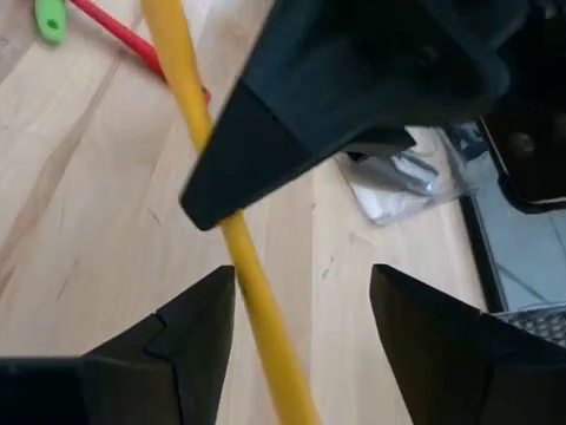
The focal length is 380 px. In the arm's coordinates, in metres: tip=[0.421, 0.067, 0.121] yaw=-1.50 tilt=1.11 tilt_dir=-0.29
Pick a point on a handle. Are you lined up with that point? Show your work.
Handle: at (228, 236)
Where the gripper would land if lowered straight down: (139, 370)
Offset right in the picture: about -0.021 m (measured parallel to the ground, though from here the point appears right of the landing spot)
Offset up in the picture: about 0.009 m
Picture right, in the arm's axes = (cos(yaw), sin(yaw)) = (cos(-1.50), sin(-1.50)) = (0.071, -0.997)
Picture up, in the arm's axes = (-sin(yaw), cos(yaw)) = (0.997, 0.071)
Move = offset right * picture right + offset up * picture up = -0.021 * (0.071, -0.997) + 0.009 * (0.997, 0.071) = (0.007, 0.022) m
New position = tip + move = (0.421, 0.067) + (0.007, 0.022) = (0.428, 0.089) m
Distance to move = sqrt(0.007^2 + 0.022^2) = 0.023 m
Lined up (within 0.02 m)? 0.023 >= 0.02, so no
